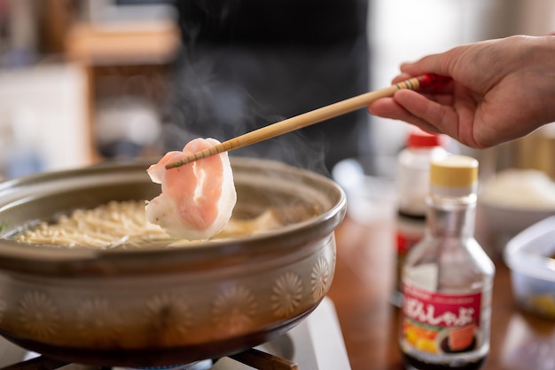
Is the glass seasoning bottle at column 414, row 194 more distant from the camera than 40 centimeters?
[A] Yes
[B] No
[A]
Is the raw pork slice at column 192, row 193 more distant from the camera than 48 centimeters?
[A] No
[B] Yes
[B]
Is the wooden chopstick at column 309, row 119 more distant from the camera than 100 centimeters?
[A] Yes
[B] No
[B]
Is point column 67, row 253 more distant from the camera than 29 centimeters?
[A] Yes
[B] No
[A]
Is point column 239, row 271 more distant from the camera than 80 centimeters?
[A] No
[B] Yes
[A]
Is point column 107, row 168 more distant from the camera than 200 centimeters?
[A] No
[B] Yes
[A]
